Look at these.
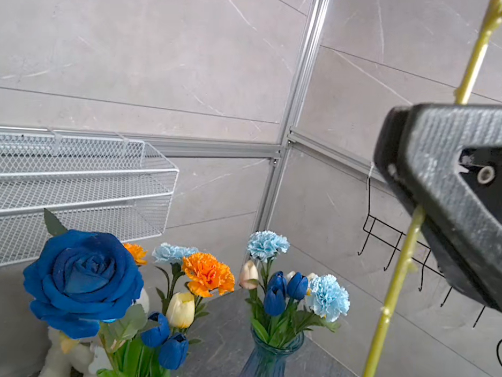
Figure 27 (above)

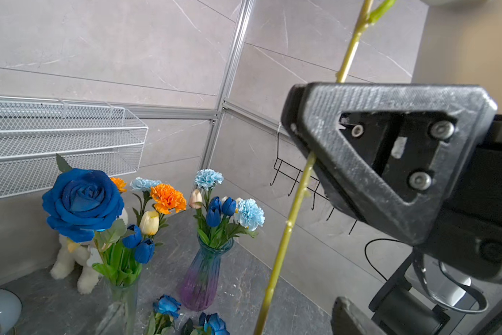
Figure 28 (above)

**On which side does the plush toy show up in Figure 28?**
left

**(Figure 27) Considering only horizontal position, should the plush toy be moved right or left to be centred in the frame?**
right

